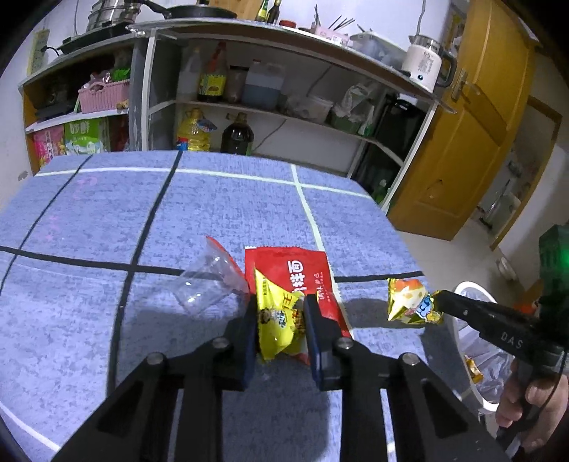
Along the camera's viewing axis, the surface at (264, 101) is 77.9 centimeters out.
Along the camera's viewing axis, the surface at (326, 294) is 16.4 centimeters out.
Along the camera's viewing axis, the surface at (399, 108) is 86.5 centimeters out.
